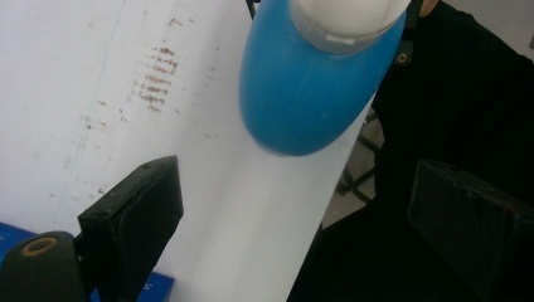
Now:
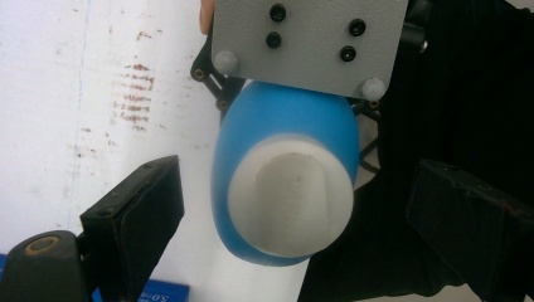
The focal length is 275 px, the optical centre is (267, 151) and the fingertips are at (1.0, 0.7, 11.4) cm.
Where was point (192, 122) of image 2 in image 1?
[206, 111]
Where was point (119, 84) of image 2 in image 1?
[142, 64]
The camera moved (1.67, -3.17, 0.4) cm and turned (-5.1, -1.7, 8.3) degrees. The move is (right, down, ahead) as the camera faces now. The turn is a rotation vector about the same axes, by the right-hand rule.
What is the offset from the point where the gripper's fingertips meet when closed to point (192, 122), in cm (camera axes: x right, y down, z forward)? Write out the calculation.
Same point in image 1: (206, 111)
Lens distortion: small
With the camera's turn undone = (206, 111) rotated by (5.1, 1.7, -8.3) degrees = (207, 95)
Parallax in y = 95 - 122 = -27 px
Pixels from centre = 95 - 151 = -56 px
Depth = (focal length * move down - pixels from centre * move ahead) / parallax = (275 * (-3.17) - (-56) * 0.4) / (-27) = (-871.75 - (-22.4)) / (-27) = -849.35 / (-27) = 31.5 cm
Right of the camera = (x - centre x) * depth / focal length = (192 - 267) * 31.5 / 275 = -8.6 cm
Down from the camera = (y - centre y) * depth / focal length = (122 - 151) * 31.5 / 275 = -3.3 cm
From the fingertips = (right, down, depth) - fingertips = (-8.6, -3.3, 31.5) - (1.0, 0.7, 11.4) = (-9.6, -4.0, 20.1) cm
Between the fingers? no
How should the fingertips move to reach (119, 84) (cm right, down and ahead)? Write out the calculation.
Same point in image 1: (142, 64)
Lens distortion: small
With the camera's turn undone = (142, 64) rotated by (5.1, 1.7, -8.3) degrees = (135, 57)
Parallax in y = 57 - 84 = -27 px
Pixels from centre = 57 - 151 = -94 px
Depth = (focal length * move down - pixels from centre * move ahead) / parallax = (275 * (-3.17) - (-94) * 0.4) / (-27) = (-871.75 - (-37.6)) / (-27) = -834.15 / (-27) = 30.9 cm
Right of the camera: about -16.8 cm
Down from the camera: about -7.5 cm
From the fingertips = (right, down, depth) - fingertips = (-16.8, -7.5, 30.9) - (1.0, 0.7, 11.4) = (-17.8, -8.2, 19.5) cm
Between the fingers? no
